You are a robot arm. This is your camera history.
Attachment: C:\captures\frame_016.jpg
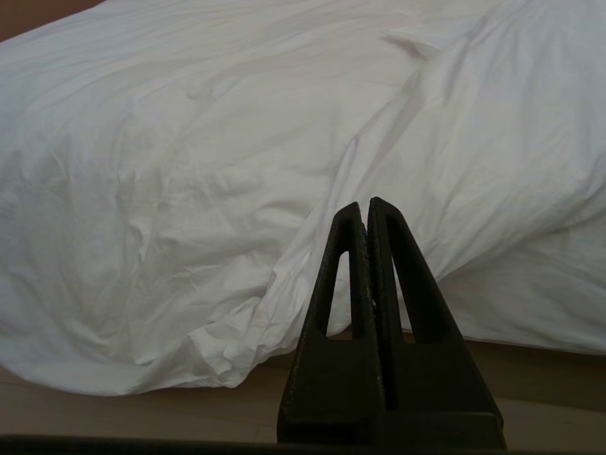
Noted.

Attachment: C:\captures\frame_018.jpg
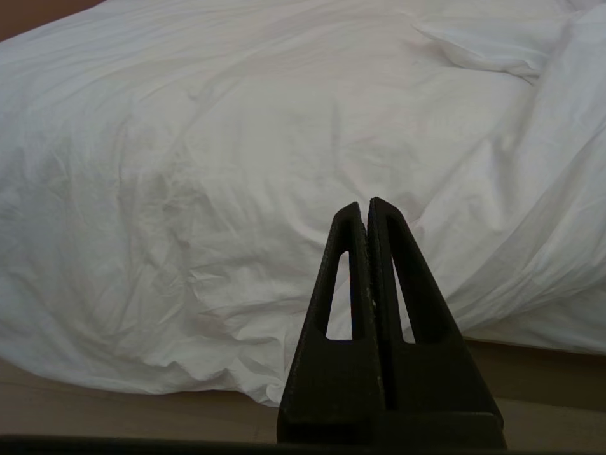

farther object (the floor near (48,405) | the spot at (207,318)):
The floor near (48,405).
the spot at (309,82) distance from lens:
56.4 cm.
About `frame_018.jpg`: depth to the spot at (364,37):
71.6 cm.
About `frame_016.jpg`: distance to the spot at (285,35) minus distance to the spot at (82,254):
16.2 cm.
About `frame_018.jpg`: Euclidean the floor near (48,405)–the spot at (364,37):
98.7 cm.
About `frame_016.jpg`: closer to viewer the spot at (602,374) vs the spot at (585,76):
The spot at (585,76).
